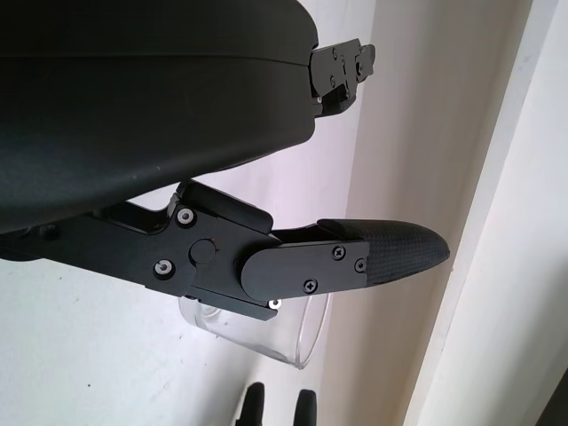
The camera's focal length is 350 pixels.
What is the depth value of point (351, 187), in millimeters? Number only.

640

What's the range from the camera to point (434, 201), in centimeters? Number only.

58.6

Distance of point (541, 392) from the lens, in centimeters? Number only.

62.6

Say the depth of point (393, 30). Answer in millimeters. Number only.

536

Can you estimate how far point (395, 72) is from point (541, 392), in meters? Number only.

0.626

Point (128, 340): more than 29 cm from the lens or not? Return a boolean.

False

